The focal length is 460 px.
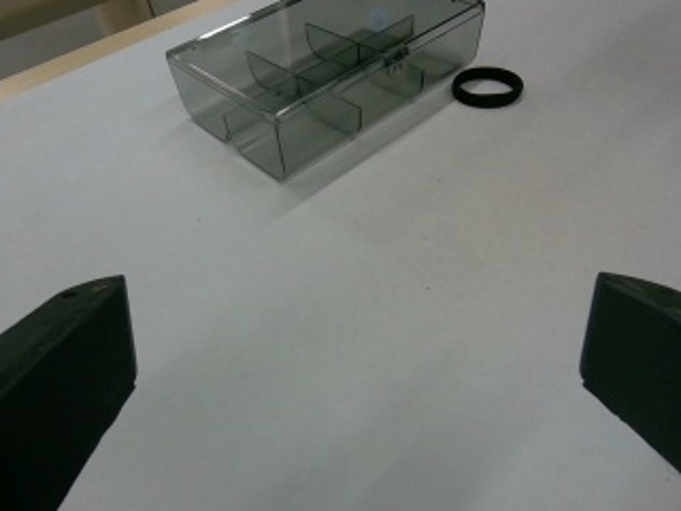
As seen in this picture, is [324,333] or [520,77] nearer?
[324,333]

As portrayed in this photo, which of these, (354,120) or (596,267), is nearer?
(596,267)

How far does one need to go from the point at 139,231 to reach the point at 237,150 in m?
0.084

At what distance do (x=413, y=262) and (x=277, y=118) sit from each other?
0.102 metres

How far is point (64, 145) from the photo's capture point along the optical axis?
0.322 metres

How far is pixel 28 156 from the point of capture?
1.041 ft

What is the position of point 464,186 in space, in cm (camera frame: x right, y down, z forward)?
(7.0, -3.9, 26.7)

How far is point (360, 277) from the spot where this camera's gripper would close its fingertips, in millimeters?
114

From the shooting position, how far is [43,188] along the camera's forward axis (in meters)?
0.292

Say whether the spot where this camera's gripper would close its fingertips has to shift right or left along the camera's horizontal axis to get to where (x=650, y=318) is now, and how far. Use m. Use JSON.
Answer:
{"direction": "right", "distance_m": 0.047}

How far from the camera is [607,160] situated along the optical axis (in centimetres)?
27.4

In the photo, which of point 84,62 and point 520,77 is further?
point 84,62

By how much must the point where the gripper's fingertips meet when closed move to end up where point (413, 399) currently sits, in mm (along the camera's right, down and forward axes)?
(25, 50, 72)

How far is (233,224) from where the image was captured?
258 millimetres

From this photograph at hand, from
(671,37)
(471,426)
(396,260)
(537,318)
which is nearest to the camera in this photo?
(471,426)

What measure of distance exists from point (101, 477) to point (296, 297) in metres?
0.109

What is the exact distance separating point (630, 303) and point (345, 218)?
184mm

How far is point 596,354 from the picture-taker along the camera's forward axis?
8.9cm

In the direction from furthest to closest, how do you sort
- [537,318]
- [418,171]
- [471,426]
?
[418,171], [537,318], [471,426]

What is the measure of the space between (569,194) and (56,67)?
48.7cm

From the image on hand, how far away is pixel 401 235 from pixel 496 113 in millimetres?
129

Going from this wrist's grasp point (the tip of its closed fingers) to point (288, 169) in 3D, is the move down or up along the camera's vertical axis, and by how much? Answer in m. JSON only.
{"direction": "up", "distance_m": 0.058}

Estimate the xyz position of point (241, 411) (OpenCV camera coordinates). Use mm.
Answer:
(-40, 64, 185)

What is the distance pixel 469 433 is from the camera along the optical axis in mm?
176

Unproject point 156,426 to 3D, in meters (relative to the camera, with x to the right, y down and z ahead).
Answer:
(-0.075, 0.070, 0.183)

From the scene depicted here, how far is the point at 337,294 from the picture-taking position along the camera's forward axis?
0.222 m

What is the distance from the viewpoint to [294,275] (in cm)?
23.1
